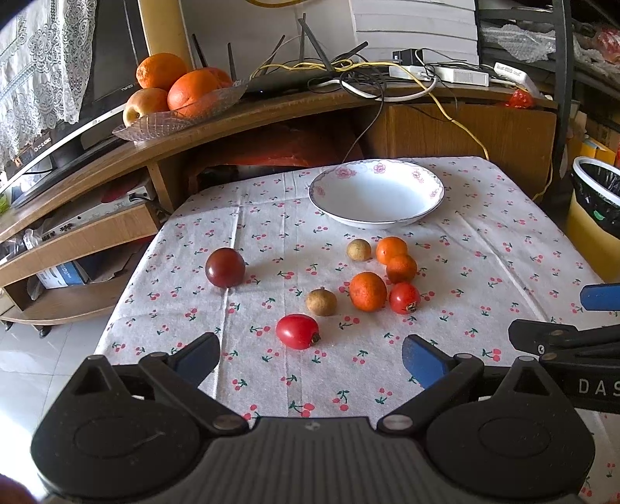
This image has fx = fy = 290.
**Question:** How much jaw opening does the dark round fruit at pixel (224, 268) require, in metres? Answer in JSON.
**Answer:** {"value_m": 0.043}

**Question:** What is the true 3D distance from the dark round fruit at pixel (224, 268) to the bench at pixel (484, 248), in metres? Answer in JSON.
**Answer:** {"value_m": 0.288}

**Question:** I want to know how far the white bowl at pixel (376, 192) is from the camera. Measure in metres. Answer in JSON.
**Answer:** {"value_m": 0.402}

